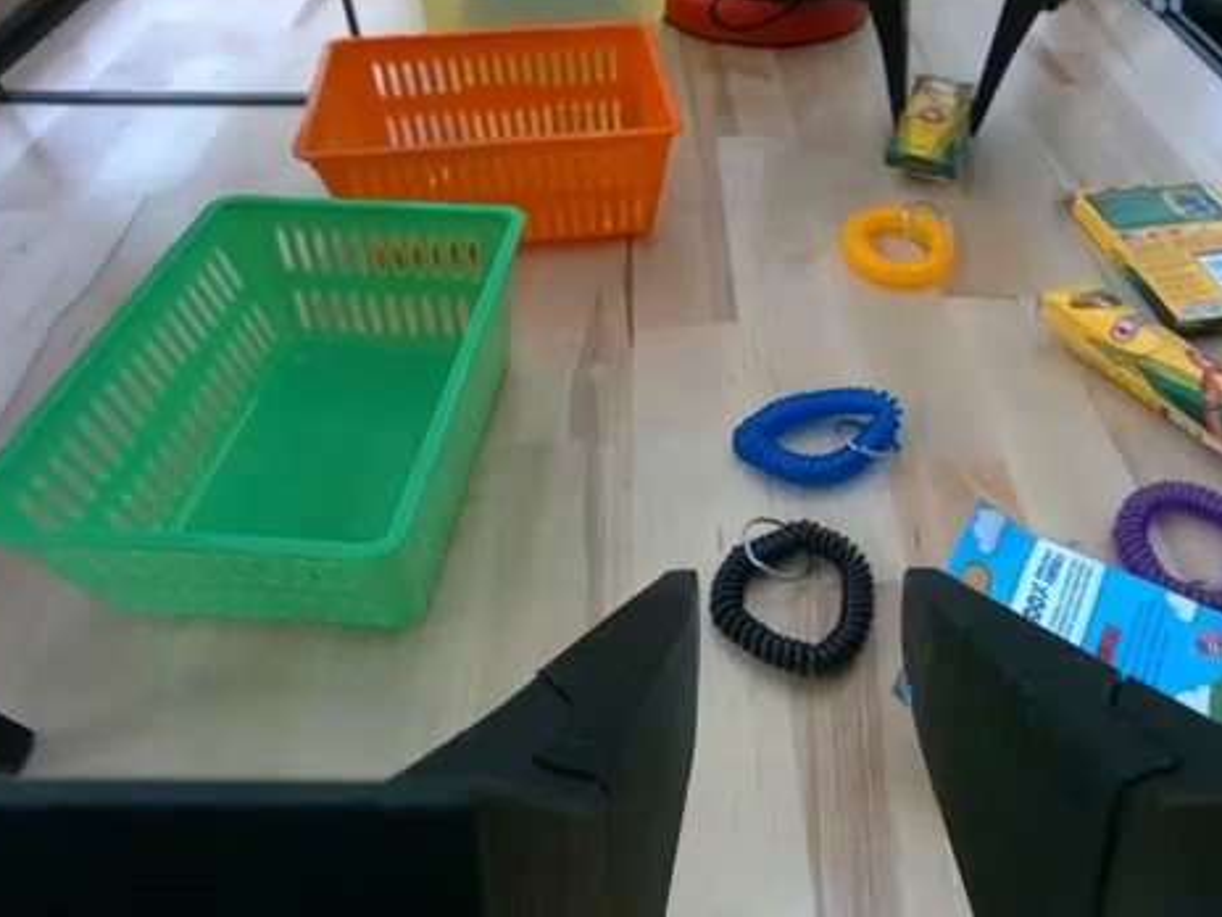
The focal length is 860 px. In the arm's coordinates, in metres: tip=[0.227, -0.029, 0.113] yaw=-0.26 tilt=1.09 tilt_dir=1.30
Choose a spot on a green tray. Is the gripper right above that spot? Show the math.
Green tray: pixel (248, 420)
Going straight down, the gripper lands at: (759, 896)
Offset right in the picture ≈ -0.178 m
Offset up in the picture ≈ 0.152 m
Picture right, in the arm's axes = (cos(yaw), sin(yaw)) = (cos(-0.26), sin(-0.26)) = (0.966, -0.257)
Picture up, in the arm's axes = (-sin(yaw), cos(yaw)) = (0.257, 0.966)
Move = offset right * picture right + offset up * picture up = -0.178 * (0.966, -0.257) + 0.152 * (0.257, 0.966) = (-0.133, 0.193) m
Goal = tip + move = (0.227, -0.029) + (-0.133, 0.193) = (0.094, 0.164) m
Length of the move = sqrt((-0.133)^2 + 0.193^2) = 0.234 m
Lined up (within 0.02 m)? 0.234 >= 0.02, so no
